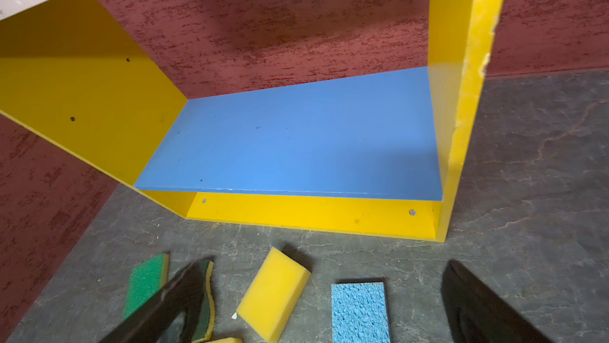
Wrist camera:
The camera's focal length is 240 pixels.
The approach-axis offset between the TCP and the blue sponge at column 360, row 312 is 0.137 m.
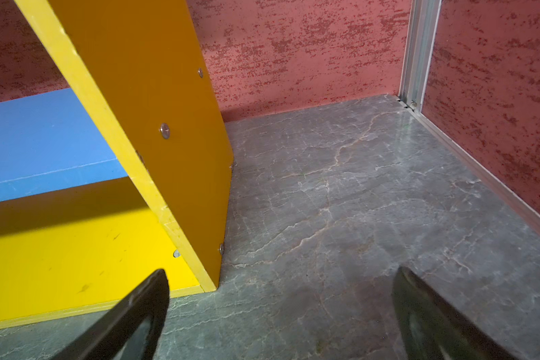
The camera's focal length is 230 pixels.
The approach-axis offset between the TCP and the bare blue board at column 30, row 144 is 0.085 m.
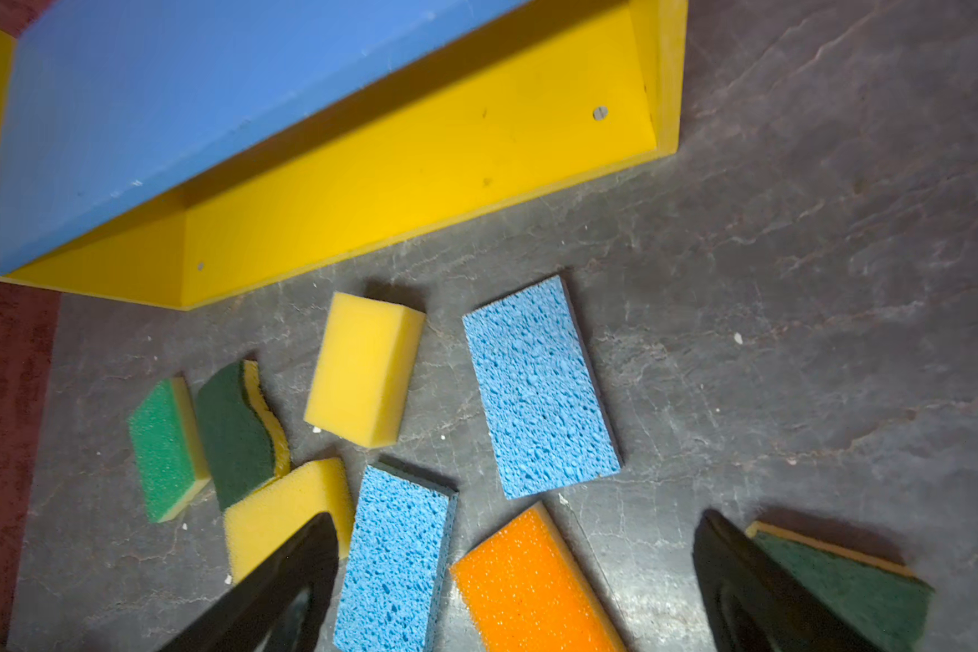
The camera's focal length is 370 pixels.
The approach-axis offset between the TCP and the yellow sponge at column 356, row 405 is 0.158 m.
